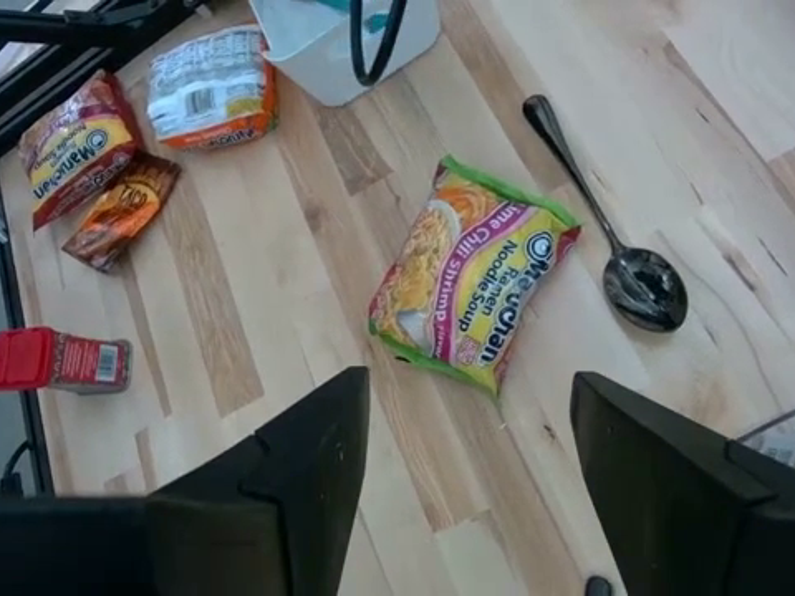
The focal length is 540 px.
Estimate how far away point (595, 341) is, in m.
0.359
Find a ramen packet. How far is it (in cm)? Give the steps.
Pixel: (474, 277)
Edges: (425, 367), (514, 188)
Apparent size = sqrt((514 - 425)**2 + (367 - 188)**2) = 200 px
Physical size ~ 13.8 cm
Depth = focal length * physical size / apparent size = 540 * 13.8 / 200 = 37.3 cm
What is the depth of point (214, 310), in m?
0.466
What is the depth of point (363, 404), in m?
0.097
